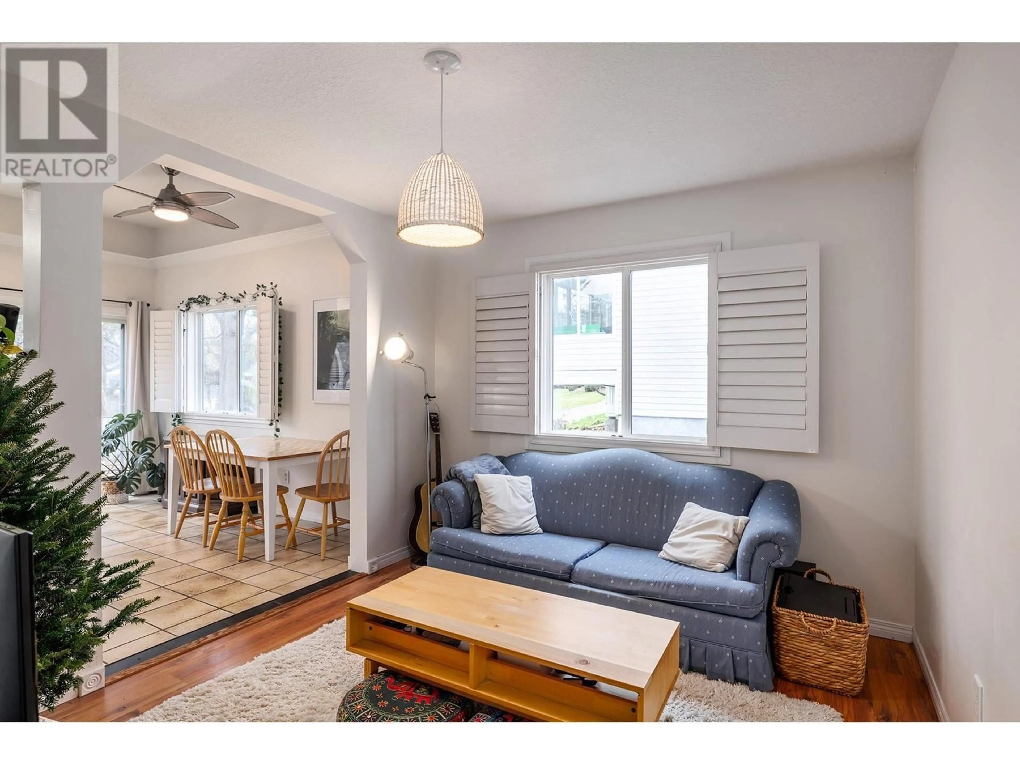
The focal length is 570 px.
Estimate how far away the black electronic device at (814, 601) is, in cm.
261.1
